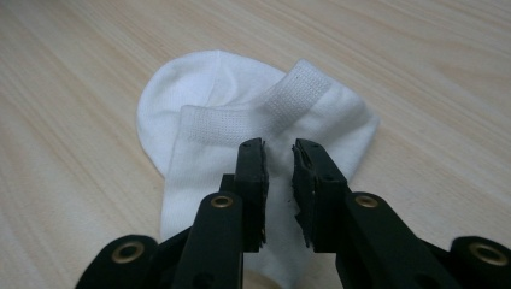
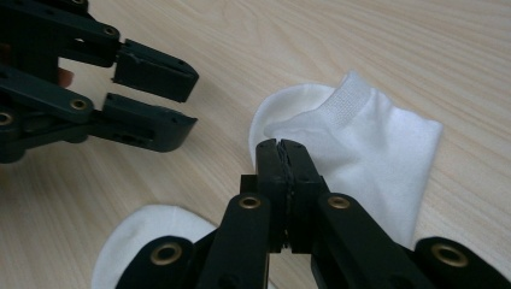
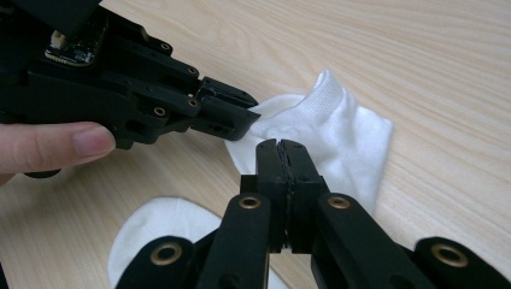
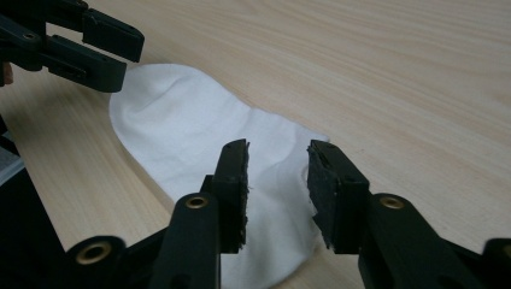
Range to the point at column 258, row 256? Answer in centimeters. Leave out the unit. 13.3
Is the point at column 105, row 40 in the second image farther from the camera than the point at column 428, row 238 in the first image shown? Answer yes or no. Yes
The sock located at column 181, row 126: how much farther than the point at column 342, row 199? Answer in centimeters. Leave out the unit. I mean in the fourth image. 12.0
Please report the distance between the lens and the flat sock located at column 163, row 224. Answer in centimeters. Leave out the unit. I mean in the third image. 16.3
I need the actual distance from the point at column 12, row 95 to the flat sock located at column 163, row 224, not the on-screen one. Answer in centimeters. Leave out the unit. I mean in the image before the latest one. 9.9
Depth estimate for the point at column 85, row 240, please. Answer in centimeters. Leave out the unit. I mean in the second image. 15.2
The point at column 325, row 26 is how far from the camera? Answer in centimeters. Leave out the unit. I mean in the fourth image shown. 22.1
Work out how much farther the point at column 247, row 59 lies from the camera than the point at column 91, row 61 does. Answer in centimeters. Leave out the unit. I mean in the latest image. 6.2
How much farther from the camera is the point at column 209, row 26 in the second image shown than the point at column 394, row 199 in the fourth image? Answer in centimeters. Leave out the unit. 15.4
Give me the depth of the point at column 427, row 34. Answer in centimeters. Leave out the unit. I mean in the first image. 15.3
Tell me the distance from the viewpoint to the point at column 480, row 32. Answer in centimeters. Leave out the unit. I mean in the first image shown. 15.2
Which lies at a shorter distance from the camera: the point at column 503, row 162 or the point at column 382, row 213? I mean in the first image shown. point at column 382, row 213
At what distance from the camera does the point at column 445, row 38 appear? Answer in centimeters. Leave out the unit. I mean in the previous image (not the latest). 20.5
